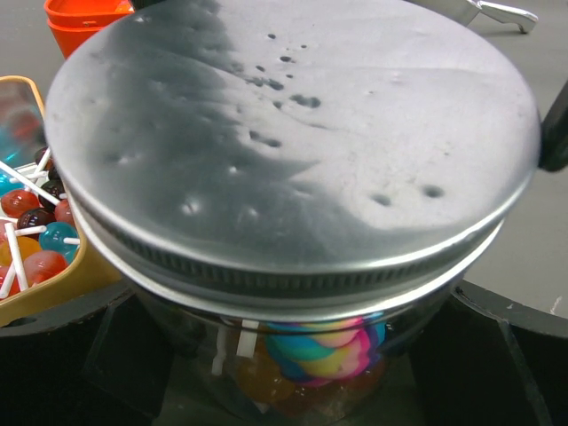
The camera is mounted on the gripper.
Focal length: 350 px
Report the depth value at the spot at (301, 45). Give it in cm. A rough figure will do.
7

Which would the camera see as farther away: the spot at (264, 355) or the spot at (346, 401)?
spot at (346, 401)

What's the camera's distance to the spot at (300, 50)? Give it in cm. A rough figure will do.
7

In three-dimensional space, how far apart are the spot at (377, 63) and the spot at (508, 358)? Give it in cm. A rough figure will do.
6

